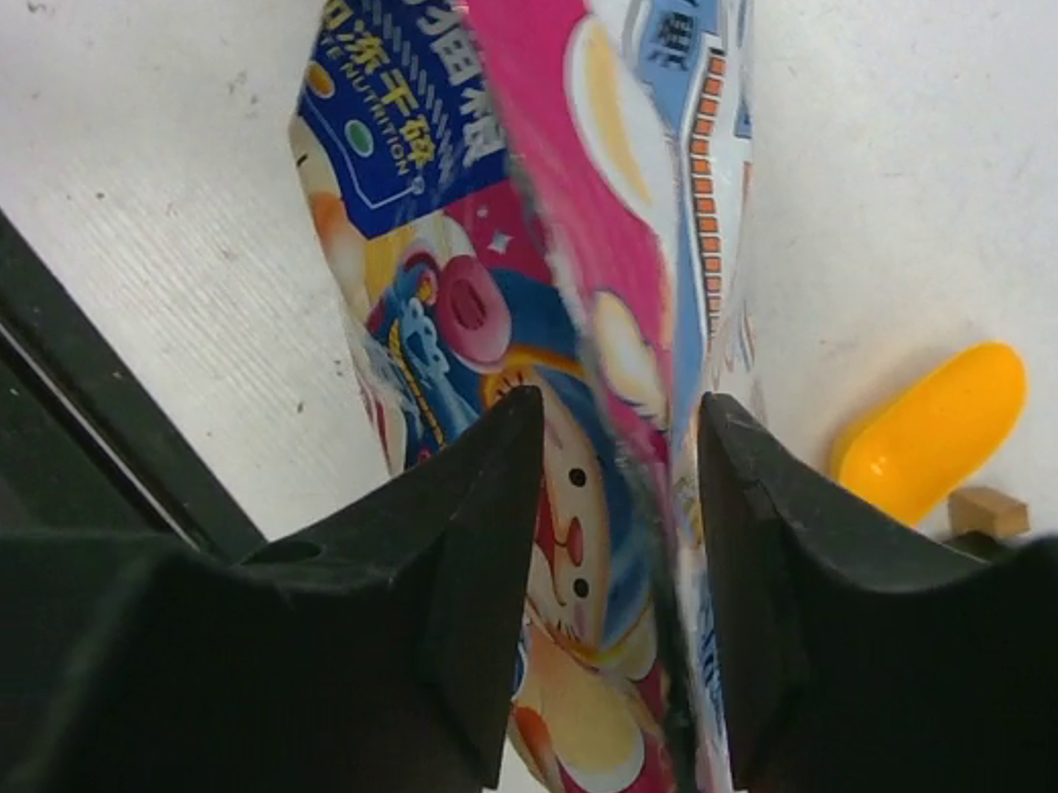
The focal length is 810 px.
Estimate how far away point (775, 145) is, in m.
0.434
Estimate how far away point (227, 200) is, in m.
0.377
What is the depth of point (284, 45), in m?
0.381
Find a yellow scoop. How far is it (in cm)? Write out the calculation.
Position in the image: (910, 451)
Edges: (903, 392), (973, 470)
Apparent span = √((973 - 903)² + (470 - 392)²) = 105 px
Real span ≈ 5.7 cm
Distance = focal length × real span / apparent span = 810 × 5.7 / 105 = 44.0 cm
